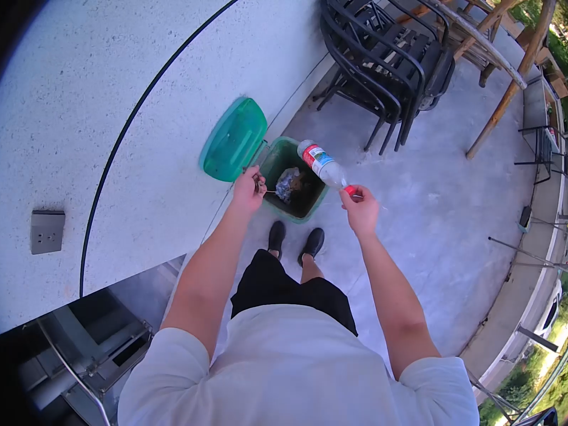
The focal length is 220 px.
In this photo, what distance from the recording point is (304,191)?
128.9 cm

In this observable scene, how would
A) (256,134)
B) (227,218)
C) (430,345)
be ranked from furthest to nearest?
(256,134) → (227,218) → (430,345)

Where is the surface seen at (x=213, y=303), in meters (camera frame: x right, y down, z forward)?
(-0.126, 0.155, 0.342)

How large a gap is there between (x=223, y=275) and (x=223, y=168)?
582mm

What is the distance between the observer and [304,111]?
143.7cm

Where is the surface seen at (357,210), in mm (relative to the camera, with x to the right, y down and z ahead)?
(173, -5, 493)

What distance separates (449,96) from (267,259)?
2.043 metres

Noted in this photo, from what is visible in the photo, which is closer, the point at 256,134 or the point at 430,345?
the point at 430,345

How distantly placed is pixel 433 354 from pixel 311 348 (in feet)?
0.759

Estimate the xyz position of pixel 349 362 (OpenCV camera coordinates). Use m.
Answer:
(0.096, 0.239, 0.275)

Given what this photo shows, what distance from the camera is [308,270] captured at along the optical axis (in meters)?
1.213

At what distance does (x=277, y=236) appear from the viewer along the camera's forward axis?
4.729 feet

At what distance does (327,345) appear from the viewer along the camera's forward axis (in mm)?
318

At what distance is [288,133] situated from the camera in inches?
58.69

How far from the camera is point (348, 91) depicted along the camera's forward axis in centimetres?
99.0

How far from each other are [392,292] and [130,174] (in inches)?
25.51

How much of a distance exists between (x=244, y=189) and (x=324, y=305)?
43.5cm

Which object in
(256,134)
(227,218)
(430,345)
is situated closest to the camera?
(430,345)

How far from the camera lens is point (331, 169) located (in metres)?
0.596

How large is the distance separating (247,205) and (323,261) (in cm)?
105.1

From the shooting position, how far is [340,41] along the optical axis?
25.66 inches
